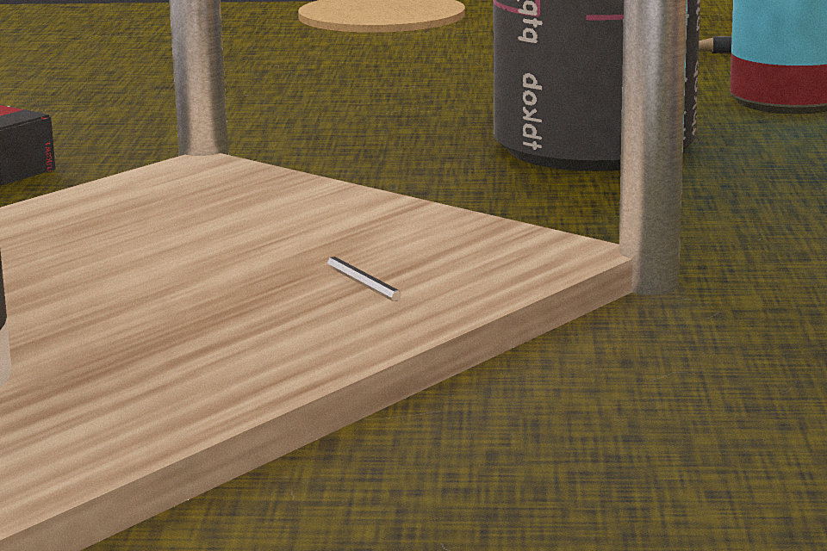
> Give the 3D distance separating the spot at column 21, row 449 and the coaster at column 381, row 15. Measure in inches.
23.1
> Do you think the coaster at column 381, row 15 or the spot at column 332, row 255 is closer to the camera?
spot at column 332, row 255
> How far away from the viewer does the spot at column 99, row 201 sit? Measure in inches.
25.4
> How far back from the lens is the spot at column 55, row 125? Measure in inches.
31.3
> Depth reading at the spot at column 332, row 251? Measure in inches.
23.1
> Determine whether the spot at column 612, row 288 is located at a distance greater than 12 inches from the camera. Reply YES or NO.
YES.
